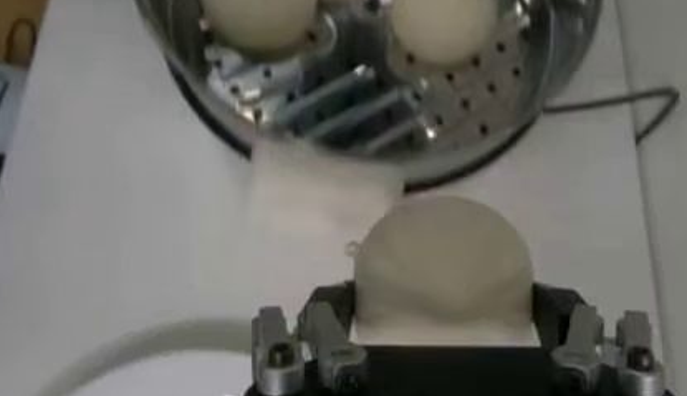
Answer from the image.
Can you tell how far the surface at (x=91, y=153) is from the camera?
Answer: Around 20.2 inches.
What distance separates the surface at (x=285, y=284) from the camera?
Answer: Around 19.1 inches.
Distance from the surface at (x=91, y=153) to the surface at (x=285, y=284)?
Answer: Around 8.2 inches.
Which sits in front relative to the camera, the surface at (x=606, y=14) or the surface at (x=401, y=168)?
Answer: The surface at (x=401, y=168).
